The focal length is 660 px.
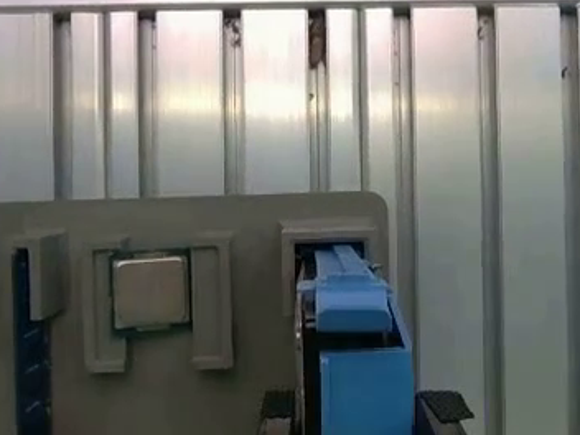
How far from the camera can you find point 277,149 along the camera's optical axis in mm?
304

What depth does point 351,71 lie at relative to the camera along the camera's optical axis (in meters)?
0.303

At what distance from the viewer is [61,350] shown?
11.96 inches

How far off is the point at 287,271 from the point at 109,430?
0.382ft

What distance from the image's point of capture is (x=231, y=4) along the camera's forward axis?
30.3cm

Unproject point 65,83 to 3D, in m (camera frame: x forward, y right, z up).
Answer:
(0.311, -0.107, 0.064)

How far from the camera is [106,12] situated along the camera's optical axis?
0.305m

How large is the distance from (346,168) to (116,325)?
12.4 cm

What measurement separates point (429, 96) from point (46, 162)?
0.596 ft

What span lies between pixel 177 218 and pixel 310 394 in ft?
0.521

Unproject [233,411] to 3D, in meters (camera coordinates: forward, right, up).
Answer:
(0.302, -0.025, -0.086)

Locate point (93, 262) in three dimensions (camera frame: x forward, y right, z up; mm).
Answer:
(292, -86, -19)

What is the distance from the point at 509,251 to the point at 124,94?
19.5cm

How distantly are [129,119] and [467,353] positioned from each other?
0.630 ft

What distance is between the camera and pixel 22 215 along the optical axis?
301mm

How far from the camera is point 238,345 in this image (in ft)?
0.983

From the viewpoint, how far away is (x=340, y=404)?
5.83 inches

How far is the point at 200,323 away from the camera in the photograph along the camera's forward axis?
29.4 centimetres
